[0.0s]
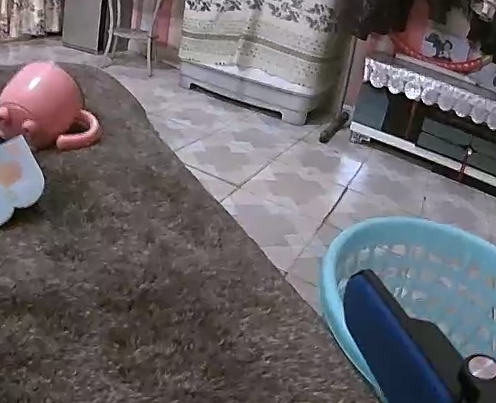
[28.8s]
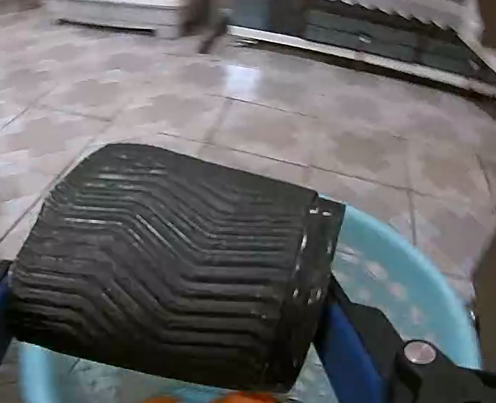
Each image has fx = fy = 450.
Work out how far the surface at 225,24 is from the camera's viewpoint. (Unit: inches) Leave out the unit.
80
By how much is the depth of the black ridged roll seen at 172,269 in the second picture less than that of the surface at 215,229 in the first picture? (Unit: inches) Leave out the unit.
10
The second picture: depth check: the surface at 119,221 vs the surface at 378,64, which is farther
surface at 378,64
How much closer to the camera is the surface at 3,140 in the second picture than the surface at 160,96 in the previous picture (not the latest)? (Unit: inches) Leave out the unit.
38
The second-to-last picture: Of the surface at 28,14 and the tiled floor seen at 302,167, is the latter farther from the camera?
nope
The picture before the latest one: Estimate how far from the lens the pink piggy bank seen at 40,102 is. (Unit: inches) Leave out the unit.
14
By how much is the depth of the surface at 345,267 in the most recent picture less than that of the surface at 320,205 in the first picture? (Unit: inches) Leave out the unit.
46
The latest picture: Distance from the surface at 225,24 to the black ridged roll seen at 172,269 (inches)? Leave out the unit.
84
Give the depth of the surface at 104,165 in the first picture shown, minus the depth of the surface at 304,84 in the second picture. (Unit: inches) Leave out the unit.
-51
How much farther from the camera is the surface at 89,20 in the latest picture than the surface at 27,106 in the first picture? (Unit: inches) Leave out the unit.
59
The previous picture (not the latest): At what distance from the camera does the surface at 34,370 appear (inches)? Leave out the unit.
8
